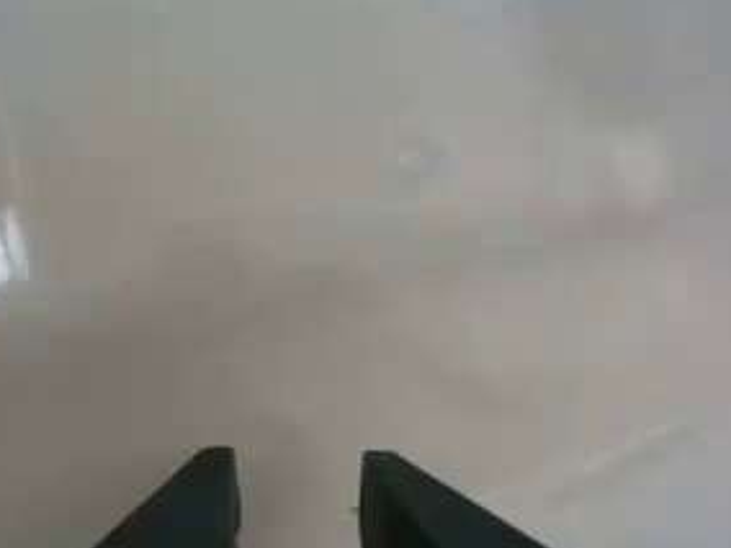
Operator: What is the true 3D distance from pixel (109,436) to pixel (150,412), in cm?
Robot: 0.7 cm
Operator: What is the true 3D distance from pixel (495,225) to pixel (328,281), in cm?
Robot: 3.6 cm
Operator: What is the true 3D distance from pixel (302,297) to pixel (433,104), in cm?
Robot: 4.2 cm
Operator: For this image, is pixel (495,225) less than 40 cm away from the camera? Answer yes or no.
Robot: yes
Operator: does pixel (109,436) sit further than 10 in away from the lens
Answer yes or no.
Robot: no
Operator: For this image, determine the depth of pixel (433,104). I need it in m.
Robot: 0.148 m
